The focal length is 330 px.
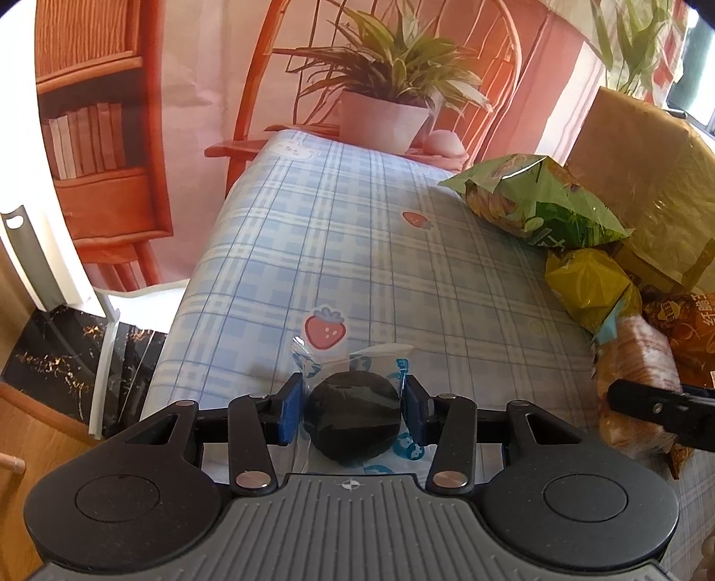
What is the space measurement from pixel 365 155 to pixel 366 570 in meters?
0.406

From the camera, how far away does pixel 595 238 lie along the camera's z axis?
0.783 ft

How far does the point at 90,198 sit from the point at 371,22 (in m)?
0.464

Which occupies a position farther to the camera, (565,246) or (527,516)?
(565,246)

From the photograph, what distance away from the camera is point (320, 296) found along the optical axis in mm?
212

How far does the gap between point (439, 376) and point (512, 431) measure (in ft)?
0.377

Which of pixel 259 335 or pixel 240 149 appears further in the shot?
pixel 240 149

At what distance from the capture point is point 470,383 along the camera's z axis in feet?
0.627

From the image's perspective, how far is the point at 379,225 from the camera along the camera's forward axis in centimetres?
27.8

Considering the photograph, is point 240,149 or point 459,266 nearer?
point 459,266

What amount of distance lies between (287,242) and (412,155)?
0.341 metres

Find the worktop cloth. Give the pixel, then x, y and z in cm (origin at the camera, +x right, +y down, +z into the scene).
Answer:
(402, 268), at (3.8, -2.4, 24.6)

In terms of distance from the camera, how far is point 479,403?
0.183 m

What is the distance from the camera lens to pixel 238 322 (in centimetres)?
18.5

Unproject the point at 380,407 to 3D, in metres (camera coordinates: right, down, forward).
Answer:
(0.012, 0.043, 0.130)

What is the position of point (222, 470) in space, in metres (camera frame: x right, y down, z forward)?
(-0.056, 0.075, 0.126)

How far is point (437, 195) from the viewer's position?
34.2 centimetres

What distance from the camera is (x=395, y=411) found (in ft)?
0.429
